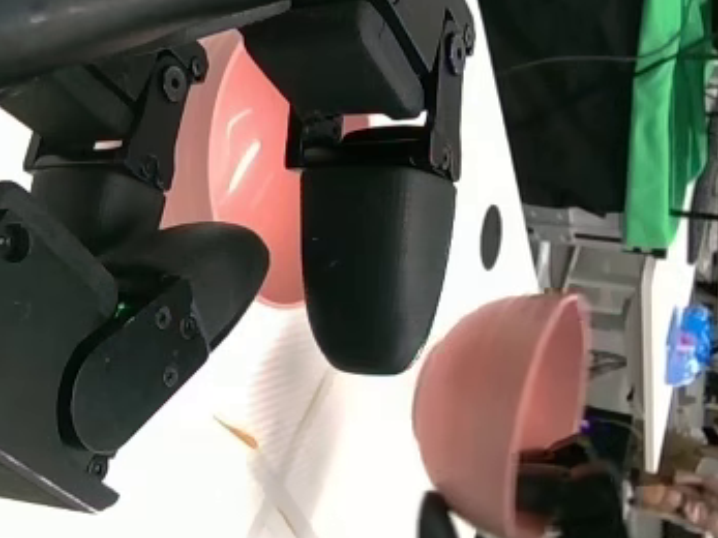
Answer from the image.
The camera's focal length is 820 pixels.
- pixel (67, 472) depth from viewpoint (inches): 3.7
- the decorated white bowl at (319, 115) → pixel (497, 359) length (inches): decorated white bowl not visible
- viewer distance to pixel (356, 512) (inches): 21.2
- lifted bowl position in the image: (501, 406)
